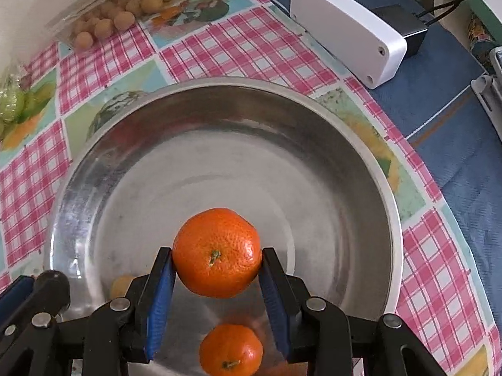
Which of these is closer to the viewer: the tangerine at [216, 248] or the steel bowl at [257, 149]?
the tangerine
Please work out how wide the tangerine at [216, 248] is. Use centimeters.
3.7cm
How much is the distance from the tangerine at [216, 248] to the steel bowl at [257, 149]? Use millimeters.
97mm
